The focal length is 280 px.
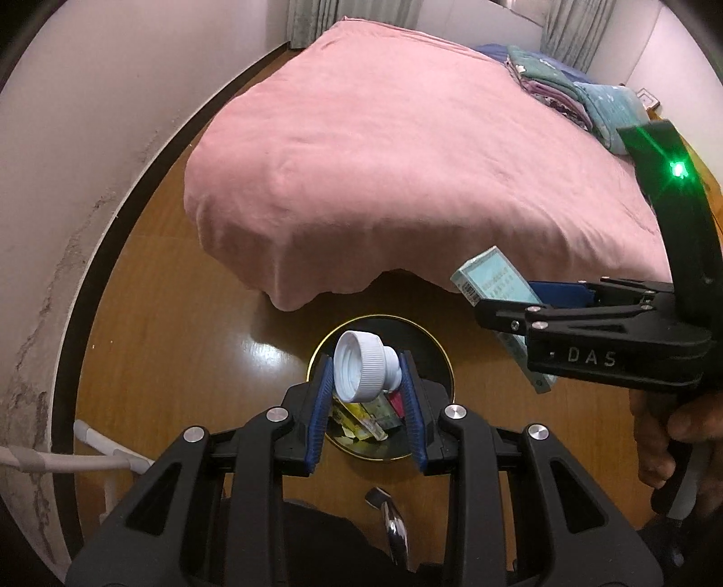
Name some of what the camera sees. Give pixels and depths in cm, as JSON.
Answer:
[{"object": "pink bed", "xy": [406, 158], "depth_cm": 39.1}, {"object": "trash bin", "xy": [443, 359], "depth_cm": 44.8}, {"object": "white bottle cap", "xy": [363, 370], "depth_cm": 10.7}, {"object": "wooden floor", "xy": [180, 334], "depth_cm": 61.1}]

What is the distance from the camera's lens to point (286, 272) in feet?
1.33

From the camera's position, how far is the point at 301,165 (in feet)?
1.14

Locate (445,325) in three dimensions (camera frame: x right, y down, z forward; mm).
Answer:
(230, 87, 745)

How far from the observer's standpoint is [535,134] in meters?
0.68

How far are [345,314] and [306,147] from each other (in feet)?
1.45

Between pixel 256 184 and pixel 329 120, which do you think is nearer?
pixel 256 184

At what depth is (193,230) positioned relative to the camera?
0.76 meters

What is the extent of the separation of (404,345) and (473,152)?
0.41m

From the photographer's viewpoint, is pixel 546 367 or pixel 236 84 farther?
pixel 236 84

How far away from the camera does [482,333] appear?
2.466ft

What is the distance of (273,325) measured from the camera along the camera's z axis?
2.196 ft

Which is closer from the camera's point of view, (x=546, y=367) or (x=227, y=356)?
(x=546, y=367)

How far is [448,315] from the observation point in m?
0.76

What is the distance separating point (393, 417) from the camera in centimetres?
53.8

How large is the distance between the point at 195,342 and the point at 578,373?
0.74 m

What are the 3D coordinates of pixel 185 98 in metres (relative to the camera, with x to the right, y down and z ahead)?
(-0.797, -0.885, 0.829)

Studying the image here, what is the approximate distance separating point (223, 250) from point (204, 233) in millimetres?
44
